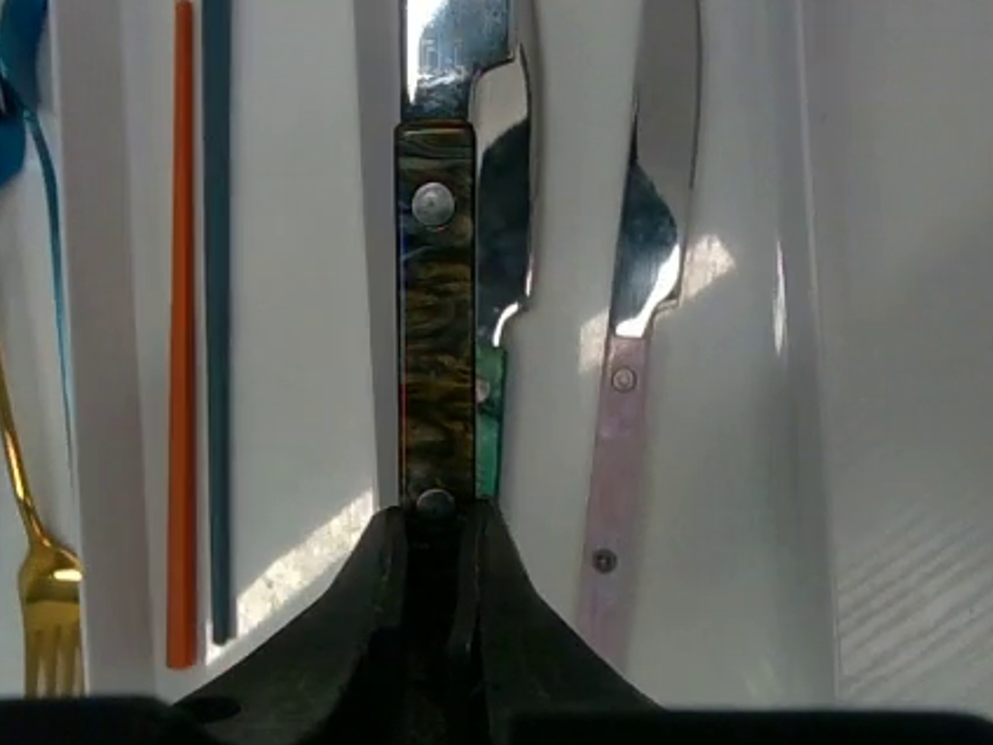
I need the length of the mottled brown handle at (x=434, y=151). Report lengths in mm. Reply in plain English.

In real life, the mottled brown handle at (x=434, y=151) is about 55 mm long.

